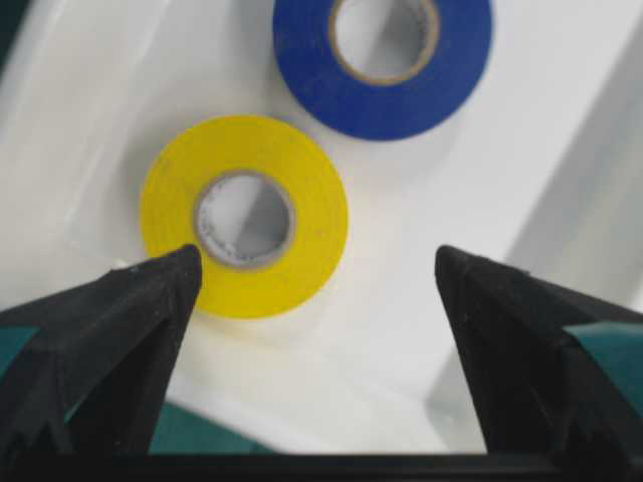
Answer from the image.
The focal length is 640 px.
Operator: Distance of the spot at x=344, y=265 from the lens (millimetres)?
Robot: About 252 millimetres.
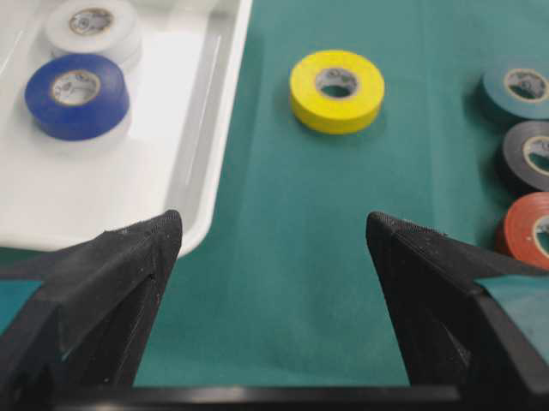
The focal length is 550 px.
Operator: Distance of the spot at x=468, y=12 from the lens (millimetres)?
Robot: About 514 millimetres.
